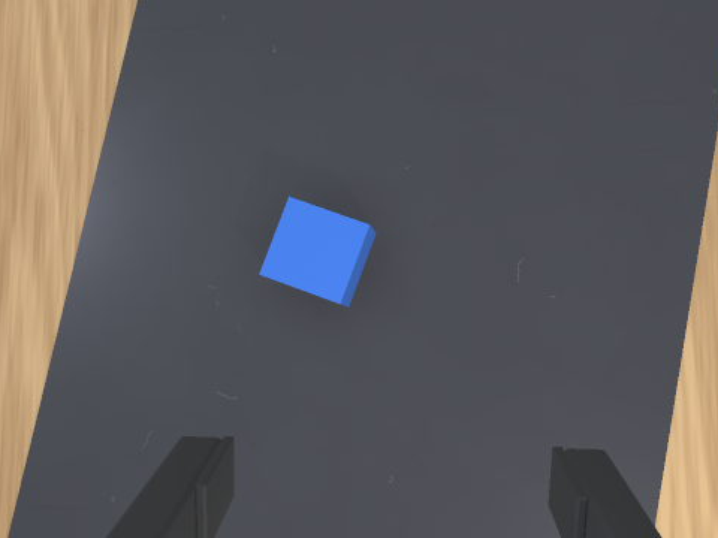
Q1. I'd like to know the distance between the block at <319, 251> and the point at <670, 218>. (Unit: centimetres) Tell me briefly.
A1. The distance of the block at <319, 251> from the point at <670, 218> is about 22.6 cm.

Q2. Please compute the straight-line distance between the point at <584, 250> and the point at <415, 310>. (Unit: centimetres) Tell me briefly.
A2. The distance separating the point at <584, 250> and the point at <415, 310> is roughly 11.6 cm.

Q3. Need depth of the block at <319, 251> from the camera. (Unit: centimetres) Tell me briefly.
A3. Looking through the camera, the block at <319, 251> is about 44.8 cm away.

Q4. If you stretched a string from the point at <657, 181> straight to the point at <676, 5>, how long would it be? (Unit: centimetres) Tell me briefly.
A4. The distance separating the point at <657, 181> and the point at <676, 5> is roughly 12.0 cm.

